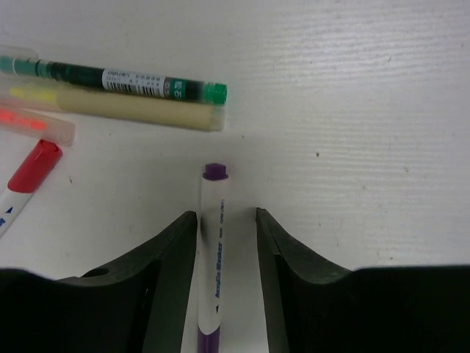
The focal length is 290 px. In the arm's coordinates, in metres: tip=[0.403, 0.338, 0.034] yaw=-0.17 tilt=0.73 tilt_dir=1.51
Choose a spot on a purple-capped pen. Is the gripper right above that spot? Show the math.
Purple-capped pen: pixel (214, 198)
Going straight down, the gripper lands at: (226, 215)
Offset right in the picture ≈ -0.006 m
Offset up in the picture ≈ 0.009 m
Picture right, in the arm's axes = (cos(yaw), sin(yaw)) = (cos(-0.17), sin(-0.17)) = (0.986, -0.169)
Picture up, in the arm's axes = (-sin(yaw), cos(yaw)) = (0.169, 0.986)
Move = offset right · picture right + offset up · picture up = -0.006 · (0.986, -0.169) + 0.009 · (0.169, 0.986) = (-0.004, 0.010) m
Goal = tip + move = (0.403, 0.338) + (-0.004, 0.010) = (0.399, 0.348) m
Distance to move = √((-0.004)² + 0.010²) = 0.011 m
Lined up (within 0.02 m)? 0.011 < 0.02, so yes
